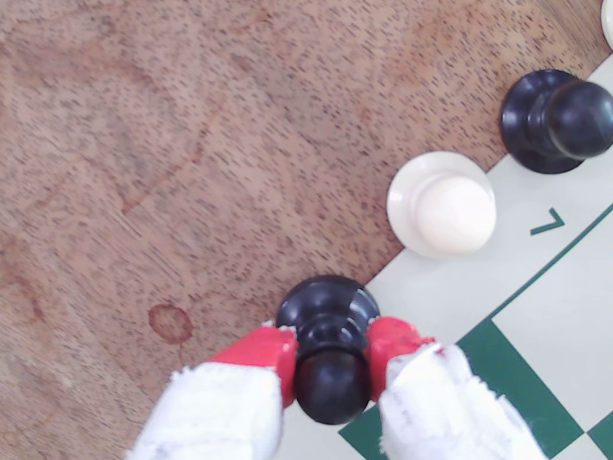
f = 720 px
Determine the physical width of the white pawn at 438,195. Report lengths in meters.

approx. 0.018 meters

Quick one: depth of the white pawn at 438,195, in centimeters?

approx. 11.5 centimeters

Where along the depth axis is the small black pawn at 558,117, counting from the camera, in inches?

approx. 3.7 inches

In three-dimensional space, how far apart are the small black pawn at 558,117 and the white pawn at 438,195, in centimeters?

approx. 2.8 centimeters

